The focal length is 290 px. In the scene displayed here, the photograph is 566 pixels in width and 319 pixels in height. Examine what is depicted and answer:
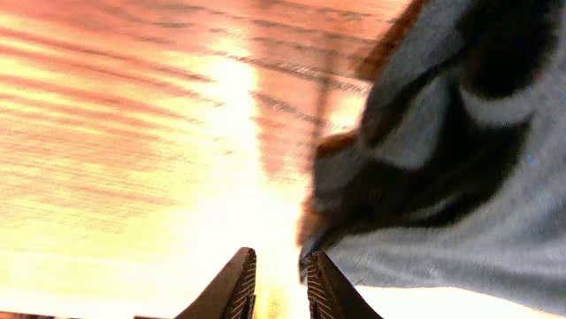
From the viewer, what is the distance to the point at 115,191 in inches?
4.58

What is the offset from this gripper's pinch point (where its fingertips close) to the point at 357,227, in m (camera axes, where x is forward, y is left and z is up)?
(0.023, -0.031, 0.006)

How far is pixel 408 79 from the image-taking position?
0.068 m

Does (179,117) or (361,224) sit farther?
(361,224)

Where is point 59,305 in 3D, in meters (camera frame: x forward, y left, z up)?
(0.323, 0.255, -0.164)

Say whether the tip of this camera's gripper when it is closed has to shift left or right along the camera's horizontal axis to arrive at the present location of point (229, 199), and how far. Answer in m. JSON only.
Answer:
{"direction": "left", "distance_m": 0.021}

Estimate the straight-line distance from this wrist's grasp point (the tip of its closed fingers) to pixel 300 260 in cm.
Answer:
7.0

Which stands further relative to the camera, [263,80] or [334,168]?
[334,168]

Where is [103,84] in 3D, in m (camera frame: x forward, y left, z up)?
(0.074, 0.047, 0.019)

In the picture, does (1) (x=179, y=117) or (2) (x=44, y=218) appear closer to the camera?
(1) (x=179, y=117)

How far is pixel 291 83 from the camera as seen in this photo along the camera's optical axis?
0.070 metres

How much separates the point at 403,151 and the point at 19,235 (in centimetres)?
20.4

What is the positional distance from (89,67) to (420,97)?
0.268 ft

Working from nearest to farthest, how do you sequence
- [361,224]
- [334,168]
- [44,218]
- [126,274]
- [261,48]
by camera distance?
[261,48] < [334,168] < [361,224] < [44,218] < [126,274]

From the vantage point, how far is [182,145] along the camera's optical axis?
9.1cm

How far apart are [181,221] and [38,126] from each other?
6.6 cm

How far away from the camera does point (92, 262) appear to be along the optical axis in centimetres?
19.1

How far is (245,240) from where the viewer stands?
14.5 cm

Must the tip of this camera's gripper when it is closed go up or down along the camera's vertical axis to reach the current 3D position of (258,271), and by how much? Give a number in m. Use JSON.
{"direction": "down", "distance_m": 0.036}

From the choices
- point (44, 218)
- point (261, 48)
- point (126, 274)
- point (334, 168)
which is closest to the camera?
point (261, 48)

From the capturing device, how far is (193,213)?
4.94 inches

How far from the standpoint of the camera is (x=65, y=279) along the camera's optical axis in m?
0.232

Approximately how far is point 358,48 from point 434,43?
0.016 meters

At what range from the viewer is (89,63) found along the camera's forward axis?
0.069m

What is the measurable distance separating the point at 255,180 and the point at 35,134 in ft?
0.235

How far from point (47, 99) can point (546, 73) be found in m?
0.122

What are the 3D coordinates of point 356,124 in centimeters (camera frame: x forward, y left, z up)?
(7.9, -2.0, 1.0)
